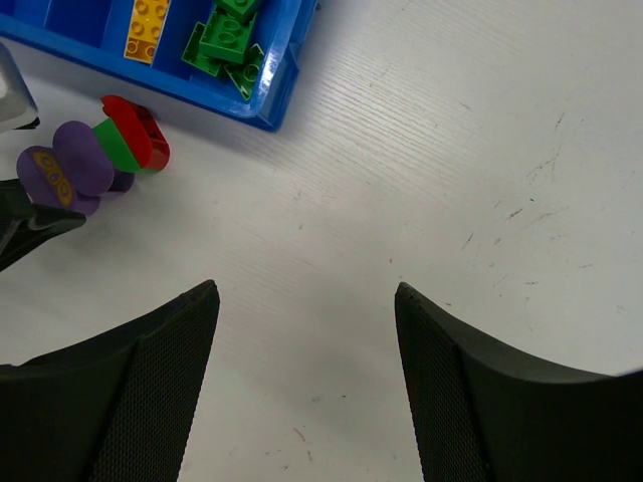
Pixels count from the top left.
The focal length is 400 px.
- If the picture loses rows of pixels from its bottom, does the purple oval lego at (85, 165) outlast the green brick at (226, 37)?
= no
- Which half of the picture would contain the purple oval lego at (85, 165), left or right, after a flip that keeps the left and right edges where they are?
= left
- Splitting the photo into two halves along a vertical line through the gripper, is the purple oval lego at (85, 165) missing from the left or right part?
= right
